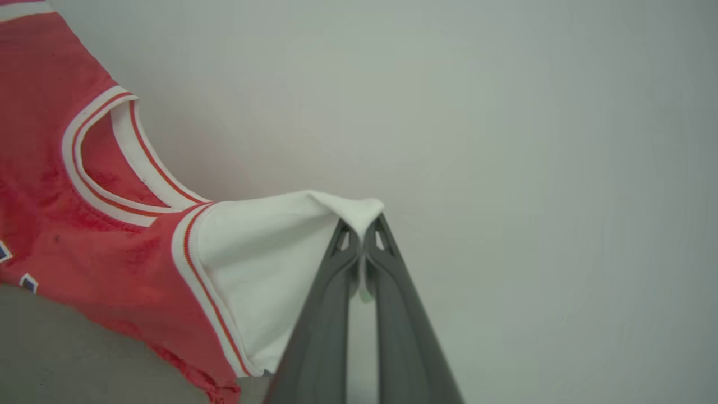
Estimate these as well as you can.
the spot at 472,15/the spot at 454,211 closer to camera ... The spot at 472,15
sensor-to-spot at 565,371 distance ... 35.5 cm
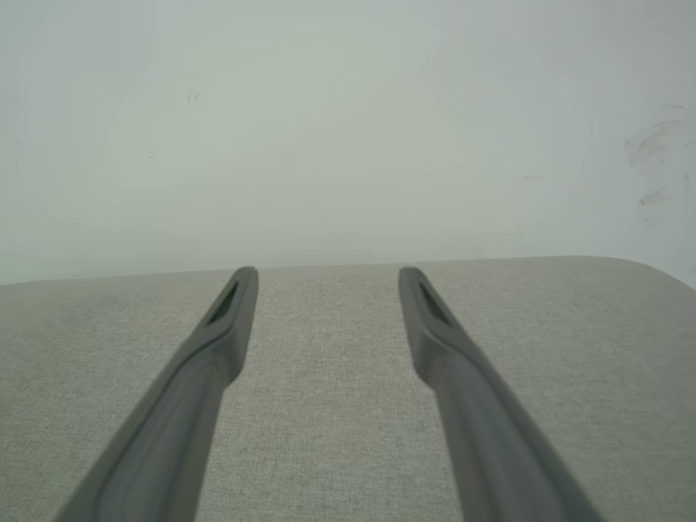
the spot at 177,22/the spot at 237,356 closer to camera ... The spot at 237,356
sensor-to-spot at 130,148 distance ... 61.8 cm
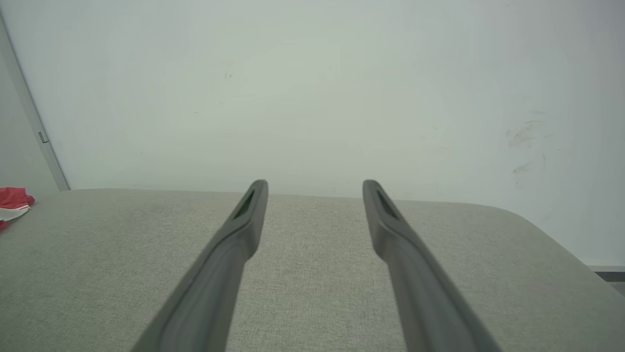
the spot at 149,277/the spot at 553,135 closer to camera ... The spot at 149,277
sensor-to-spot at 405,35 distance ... 53.0 cm
